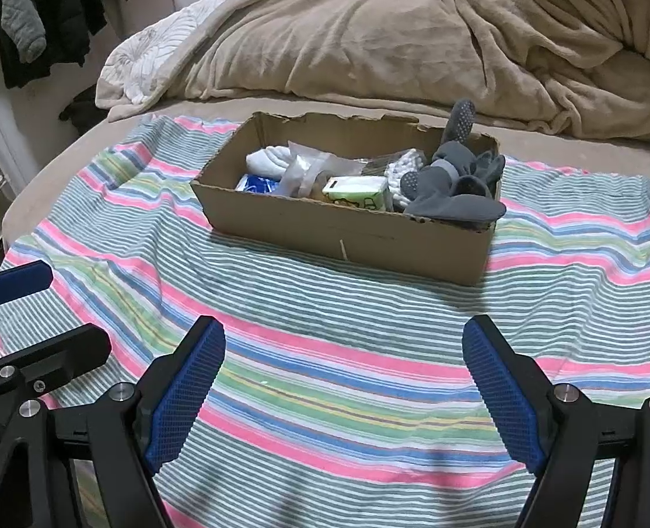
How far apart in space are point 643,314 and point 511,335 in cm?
13.7

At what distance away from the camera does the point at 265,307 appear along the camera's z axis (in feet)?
0.935

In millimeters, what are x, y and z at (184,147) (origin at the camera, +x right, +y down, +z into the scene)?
(-210, -166, 481)

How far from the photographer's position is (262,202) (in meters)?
0.274

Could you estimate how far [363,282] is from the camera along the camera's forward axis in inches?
11.05

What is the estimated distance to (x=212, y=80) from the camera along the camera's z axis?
23.97 inches

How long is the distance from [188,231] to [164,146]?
0.711ft

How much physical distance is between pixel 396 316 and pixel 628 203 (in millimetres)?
303

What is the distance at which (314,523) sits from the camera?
191mm

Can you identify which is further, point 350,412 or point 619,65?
point 619,65

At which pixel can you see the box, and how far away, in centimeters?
(349, 230), 26.5 centimeters

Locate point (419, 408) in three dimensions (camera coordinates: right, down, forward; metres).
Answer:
(0.063, 0.100, 0.226)

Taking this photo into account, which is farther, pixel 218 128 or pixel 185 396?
pixel 218 128

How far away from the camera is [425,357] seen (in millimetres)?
244

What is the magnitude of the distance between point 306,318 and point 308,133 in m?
0.196

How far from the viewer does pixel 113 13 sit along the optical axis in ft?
3.989

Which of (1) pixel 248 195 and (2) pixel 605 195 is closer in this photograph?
(1) pixel 248 195

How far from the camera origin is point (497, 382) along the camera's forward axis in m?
0.090
